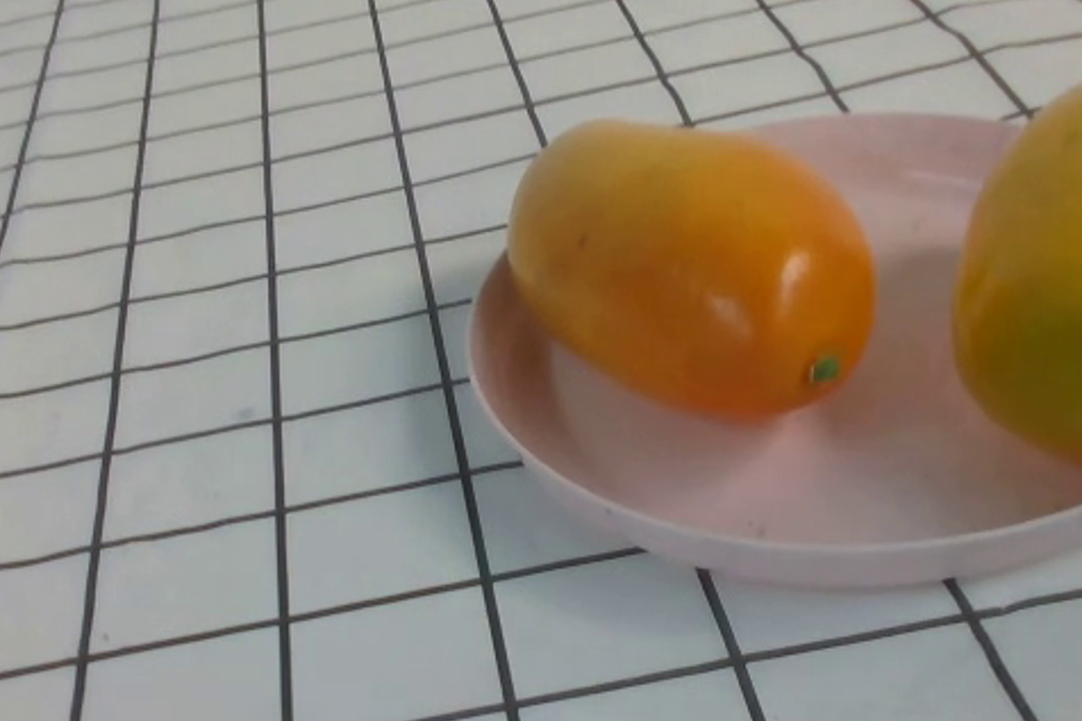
Operator: What's the grasp width for the fruit at pixel (x=687, y=258)? I need it in centimetres.
Robot: The real-world width of the fruit at pixel (x=687, y=258) is close to 6.4 centimeters.
Operator: Depth reading at the fruit at pixel (x=687, y=258)? I need it in centimetres.
Robot: The fruit at pixel (x=687, y=258) is at a depth of 29.8 centimeters.
